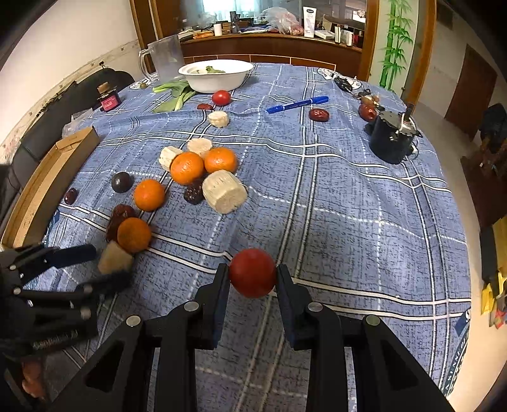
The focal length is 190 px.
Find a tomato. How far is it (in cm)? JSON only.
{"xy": [252, 272], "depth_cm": 10.6}
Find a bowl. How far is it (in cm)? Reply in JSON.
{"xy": [215, 74], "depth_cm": 27.0}
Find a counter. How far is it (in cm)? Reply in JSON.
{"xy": [348, 196], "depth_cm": 17.5}
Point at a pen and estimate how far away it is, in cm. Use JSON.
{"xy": [296, 104], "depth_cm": 28.1}
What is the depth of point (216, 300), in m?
0.080
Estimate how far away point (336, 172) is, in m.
0.189
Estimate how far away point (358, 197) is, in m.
0.172
